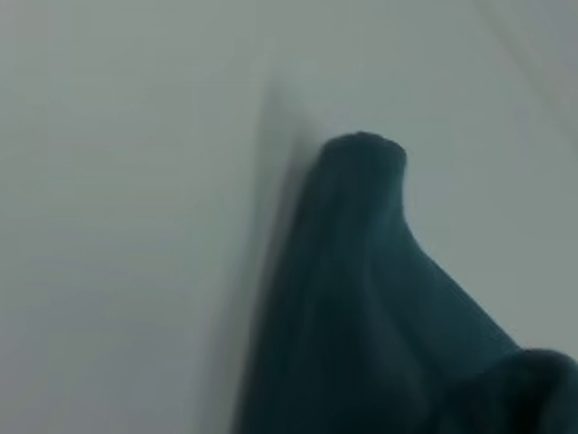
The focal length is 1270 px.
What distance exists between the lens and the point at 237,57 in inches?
10.07

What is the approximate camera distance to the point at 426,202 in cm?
30.2

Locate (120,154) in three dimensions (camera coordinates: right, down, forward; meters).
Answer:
(-0.029, -0.011, 0.217)

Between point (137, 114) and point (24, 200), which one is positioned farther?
point (137, 114)

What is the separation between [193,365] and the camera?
217 millimetres

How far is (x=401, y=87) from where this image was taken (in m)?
0.309

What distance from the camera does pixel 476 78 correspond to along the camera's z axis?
34.6 centimetres

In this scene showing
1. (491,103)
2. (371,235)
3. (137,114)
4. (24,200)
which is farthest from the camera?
(491,103)

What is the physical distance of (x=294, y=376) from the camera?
0.756ft

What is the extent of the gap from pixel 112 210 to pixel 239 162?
1.61 inches

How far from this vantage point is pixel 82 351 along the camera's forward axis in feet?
0.644

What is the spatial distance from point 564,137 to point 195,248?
0.605ft

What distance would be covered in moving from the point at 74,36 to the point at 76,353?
0.057 metres

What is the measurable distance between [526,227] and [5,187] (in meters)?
0.182

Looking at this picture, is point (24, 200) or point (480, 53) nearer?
point (24, 200)

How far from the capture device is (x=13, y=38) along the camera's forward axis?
0.669ft

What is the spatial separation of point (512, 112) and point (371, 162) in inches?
4.14

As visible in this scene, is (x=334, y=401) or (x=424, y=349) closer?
(x=334, y=401)

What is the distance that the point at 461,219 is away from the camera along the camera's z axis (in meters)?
0.314

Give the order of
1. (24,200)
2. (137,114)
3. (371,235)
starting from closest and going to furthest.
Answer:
(24,200)
(137,114)
(371,235)

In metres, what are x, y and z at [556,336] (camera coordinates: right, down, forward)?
(0.068, 0.031, 0.335)

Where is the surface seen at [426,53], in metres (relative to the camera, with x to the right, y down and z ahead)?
(0.034, -0.041, 0.325)

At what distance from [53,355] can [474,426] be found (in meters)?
0.088
